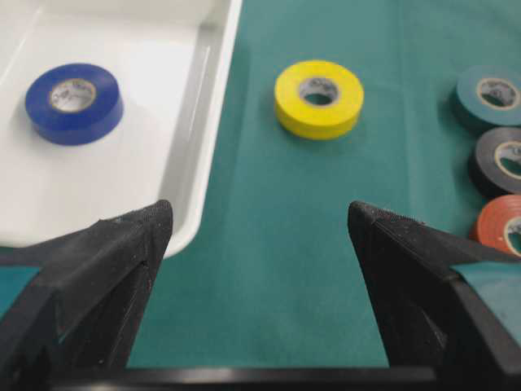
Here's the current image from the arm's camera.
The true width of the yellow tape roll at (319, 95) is 7 centimeters.
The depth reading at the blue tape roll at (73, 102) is 44 centimeters.
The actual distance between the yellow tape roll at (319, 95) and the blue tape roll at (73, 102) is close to 21 centimeters.
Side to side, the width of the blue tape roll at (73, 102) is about 7 centimeters.
